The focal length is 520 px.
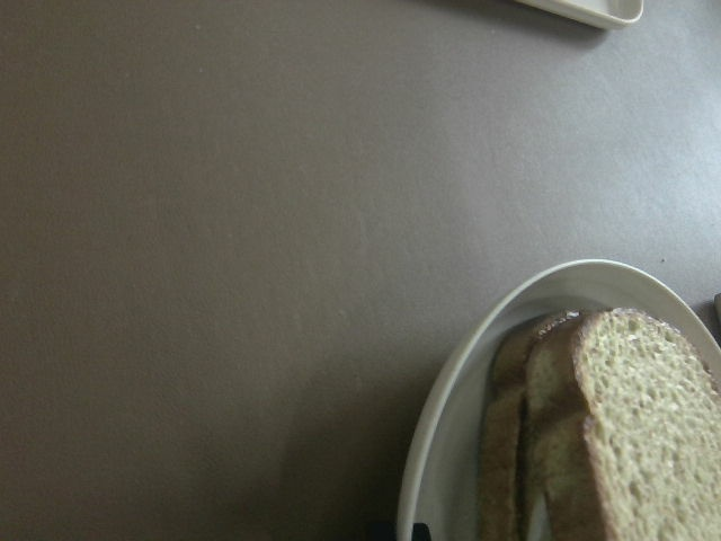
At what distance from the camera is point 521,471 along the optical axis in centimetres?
16.3

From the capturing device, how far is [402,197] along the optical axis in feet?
0.71

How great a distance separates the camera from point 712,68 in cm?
37.4

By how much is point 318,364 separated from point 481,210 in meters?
0.11

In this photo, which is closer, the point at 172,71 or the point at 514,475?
the point at 514,475

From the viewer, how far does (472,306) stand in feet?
0.71

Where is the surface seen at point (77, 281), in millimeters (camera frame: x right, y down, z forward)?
(-83, 2, 154)

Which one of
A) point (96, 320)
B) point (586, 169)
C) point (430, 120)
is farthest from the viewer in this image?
point (586, 169)

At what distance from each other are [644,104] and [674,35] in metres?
0.09

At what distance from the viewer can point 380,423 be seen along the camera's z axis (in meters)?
0.18

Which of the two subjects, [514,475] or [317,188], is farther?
[317,188]

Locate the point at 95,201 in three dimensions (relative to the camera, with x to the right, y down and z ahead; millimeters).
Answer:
(-82, -22, 162)

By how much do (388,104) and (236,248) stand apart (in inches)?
3.80

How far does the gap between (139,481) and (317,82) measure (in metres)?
0.16

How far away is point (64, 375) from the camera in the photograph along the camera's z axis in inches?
5.74

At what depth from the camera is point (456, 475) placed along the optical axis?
7.11 inches

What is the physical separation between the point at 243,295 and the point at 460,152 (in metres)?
0.12

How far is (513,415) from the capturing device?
0.18 meters

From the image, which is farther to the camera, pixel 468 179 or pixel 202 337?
pixel 468 179

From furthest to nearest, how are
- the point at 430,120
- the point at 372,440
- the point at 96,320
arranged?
the point at 430,120 → the point at 372,440 → the point at 96,320

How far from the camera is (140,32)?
7.21 inches

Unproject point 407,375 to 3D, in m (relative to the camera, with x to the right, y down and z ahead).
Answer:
(0.017, 0.038, 0.194)

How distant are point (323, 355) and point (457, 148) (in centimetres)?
11.6
